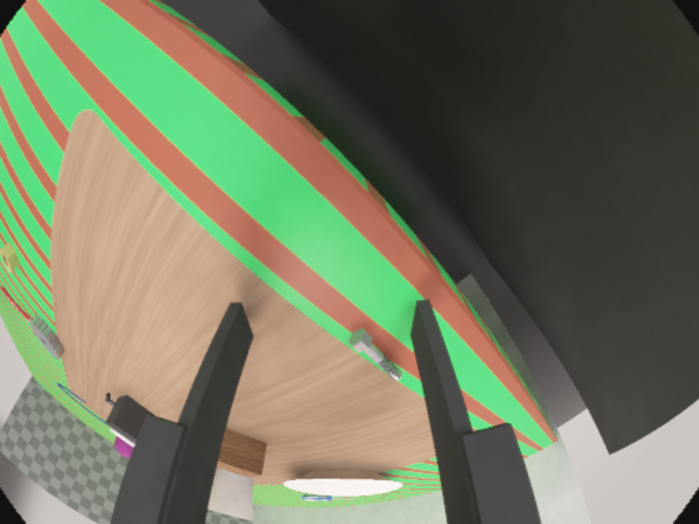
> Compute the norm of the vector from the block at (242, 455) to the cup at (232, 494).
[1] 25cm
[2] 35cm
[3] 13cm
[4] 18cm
[4] 18cm
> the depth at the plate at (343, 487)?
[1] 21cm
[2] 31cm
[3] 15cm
[2] 31cm
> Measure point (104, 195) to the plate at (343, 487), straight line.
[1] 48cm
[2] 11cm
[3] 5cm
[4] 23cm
[1] 48cm
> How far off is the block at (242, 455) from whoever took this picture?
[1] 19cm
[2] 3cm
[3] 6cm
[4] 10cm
[1] 19cm
